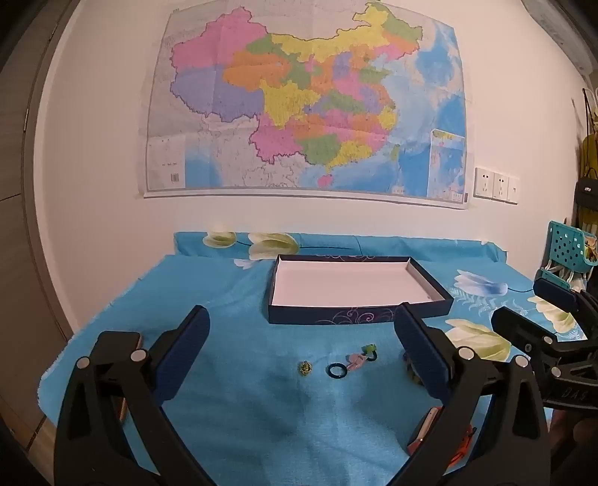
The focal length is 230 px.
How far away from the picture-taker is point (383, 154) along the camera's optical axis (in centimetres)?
50.7

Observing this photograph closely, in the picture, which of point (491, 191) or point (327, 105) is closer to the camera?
point (327, 105)

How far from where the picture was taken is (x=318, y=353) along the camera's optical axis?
10.09 inches

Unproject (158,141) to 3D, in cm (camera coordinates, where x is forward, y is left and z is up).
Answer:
(49.2, 38.6, 27.0)

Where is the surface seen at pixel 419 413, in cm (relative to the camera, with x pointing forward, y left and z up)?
(15.9, -11.9, -17.3)

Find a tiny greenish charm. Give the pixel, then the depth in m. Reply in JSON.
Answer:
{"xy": [305, 368], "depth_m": 0.230}

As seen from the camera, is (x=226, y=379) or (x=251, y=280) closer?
(x=226, y=379)

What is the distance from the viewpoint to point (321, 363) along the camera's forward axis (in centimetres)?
24.0

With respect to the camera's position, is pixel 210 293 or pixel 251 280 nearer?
pixel 210 293

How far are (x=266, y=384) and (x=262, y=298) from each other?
0.17m

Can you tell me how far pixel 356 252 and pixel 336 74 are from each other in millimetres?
446

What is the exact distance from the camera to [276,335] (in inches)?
11.24

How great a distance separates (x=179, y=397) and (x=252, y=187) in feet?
1.53

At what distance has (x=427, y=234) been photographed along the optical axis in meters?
0.57

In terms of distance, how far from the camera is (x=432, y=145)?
1.626 feet

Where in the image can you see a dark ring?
[338, 371]

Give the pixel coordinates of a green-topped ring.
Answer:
(369, 350)

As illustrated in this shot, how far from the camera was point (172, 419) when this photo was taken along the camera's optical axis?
0.14 meters

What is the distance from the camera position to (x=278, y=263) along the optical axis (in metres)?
0.47

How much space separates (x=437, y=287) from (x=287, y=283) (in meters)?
0.28
